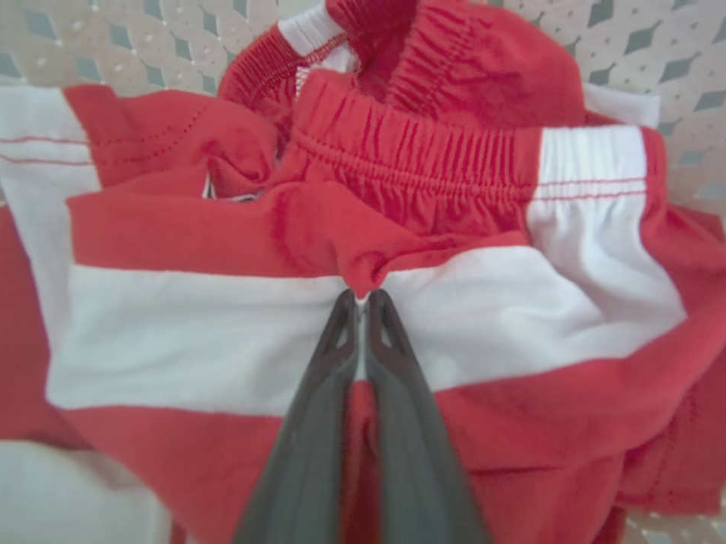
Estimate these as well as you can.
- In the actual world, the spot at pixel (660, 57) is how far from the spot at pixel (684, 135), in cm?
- My estimate is 2.6 centimetres.
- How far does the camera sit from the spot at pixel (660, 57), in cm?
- 9.8 centimetres, roughly.
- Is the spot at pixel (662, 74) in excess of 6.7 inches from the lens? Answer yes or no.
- No.
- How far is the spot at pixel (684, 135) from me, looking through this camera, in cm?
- The camera is 10.8 centimetres from the spot at pixel (684, 135).
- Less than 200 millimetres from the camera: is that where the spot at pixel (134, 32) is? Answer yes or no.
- Yes.
